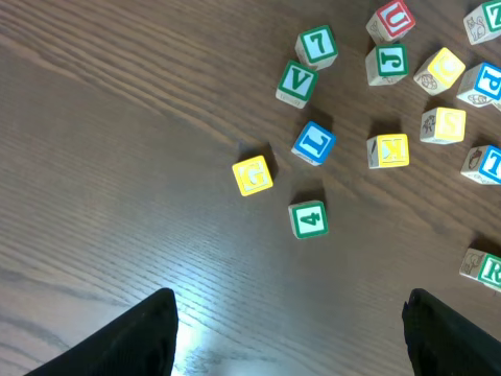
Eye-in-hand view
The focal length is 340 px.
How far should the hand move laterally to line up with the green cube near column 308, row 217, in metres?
right 0.019 m
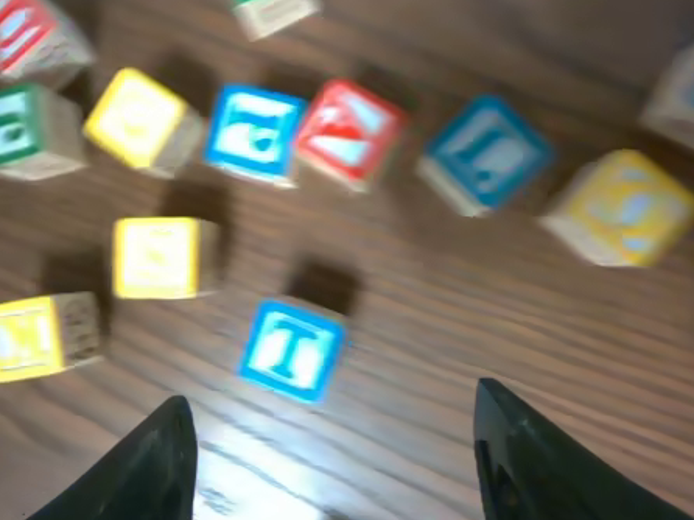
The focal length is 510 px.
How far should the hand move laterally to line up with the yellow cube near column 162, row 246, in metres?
left 0.059 m
